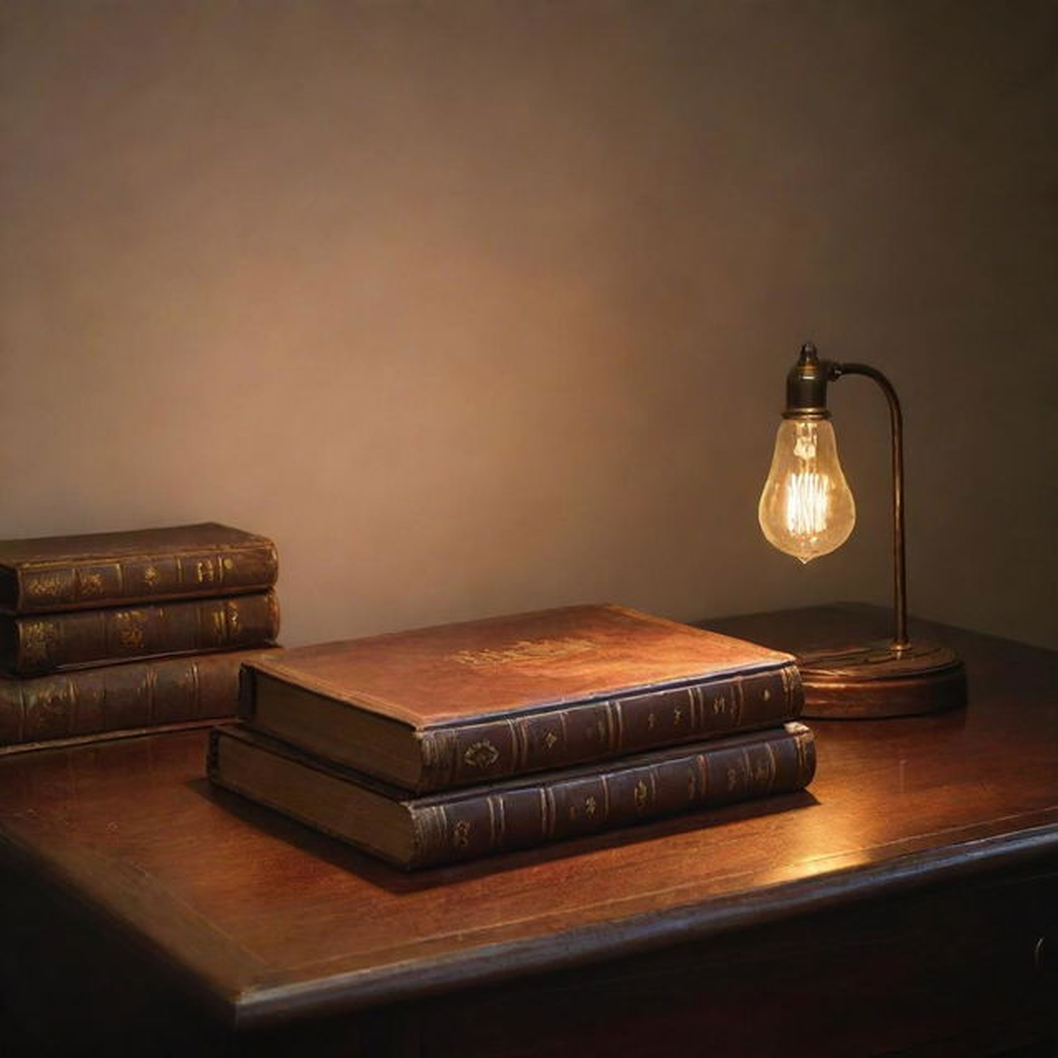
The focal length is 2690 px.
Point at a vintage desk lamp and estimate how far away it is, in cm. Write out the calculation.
Pixel: (822, 529)
Edges: (802, 347), (891, 714)
Size in the image = √((891 − 802)² + (714 − 347)²) = 378 px
Actual size ≈ 25.0 cm
Depth = focal length × actual size / size in the image = 2690 × 25.0 / 378 = 177.9 cm
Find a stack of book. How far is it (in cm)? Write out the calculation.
Pixel: (514, 729)
Edges: (212, 749), (797, 714)
Size in the image = √((797 − 212)² + (749 − 714)²) = 586 px
Actual size ≈ 33.3 cm
Depth = focal length × actual size / size in the image = 2690 × 33.3 / 586 = 152.9 cm
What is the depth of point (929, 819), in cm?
153.1
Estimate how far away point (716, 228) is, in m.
2.046
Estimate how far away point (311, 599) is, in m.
1.909
